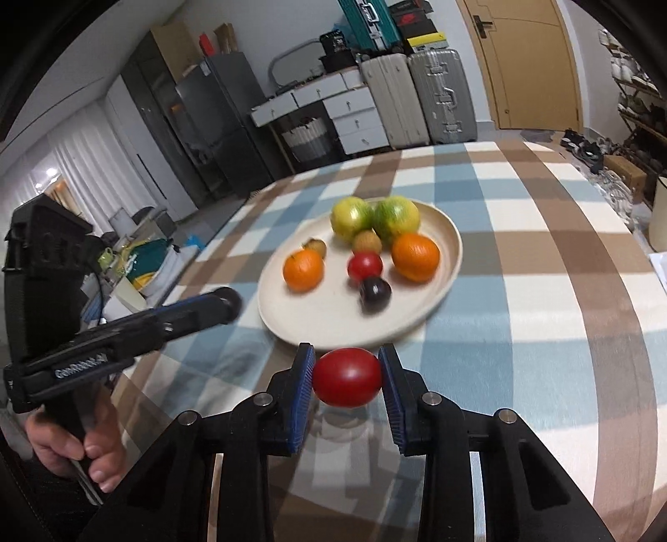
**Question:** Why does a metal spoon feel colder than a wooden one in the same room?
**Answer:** Metal conducts heat away from your hand faster than wood does.

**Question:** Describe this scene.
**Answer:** A table with a checked cloth in blue, brown and white stands in a room, with a pale plate of assorted fruit on it. A gripper is in the foreground, and a hand is visible at the left. Behind the table are suitcases, a white set of drawers, a wooden door and a rack of shoes.

**Question:** Along the viewing direction, how far away is point column 314, row 485? Measure in m.
**Answer:** 0.130 m from the camera.

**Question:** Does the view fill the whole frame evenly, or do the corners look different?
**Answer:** The corners are dark and rounded off, as happens with a wide-angle lens.

**Question:** Need depth of the smooth red oval tomato seen at column 347, row 377 from the camera. Measure in m.
**Answer:** Around 0.104 m.

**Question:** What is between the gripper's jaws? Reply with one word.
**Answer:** Tomato

